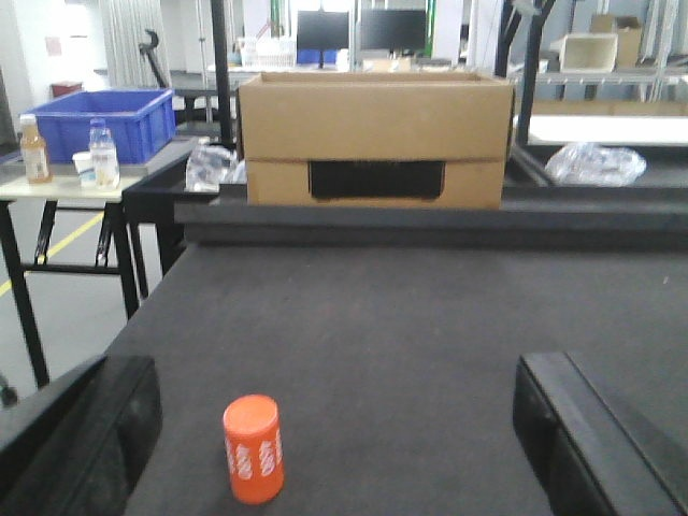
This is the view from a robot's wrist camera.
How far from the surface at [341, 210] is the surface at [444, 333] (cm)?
About 32.2 cm.

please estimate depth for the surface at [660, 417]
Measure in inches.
About 21.6 in.

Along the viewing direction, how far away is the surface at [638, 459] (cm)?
About 7.9 cm.

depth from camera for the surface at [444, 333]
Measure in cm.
About 69.5 cm.

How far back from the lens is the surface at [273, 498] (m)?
About 0.457 m.

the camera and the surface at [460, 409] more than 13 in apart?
Yes.

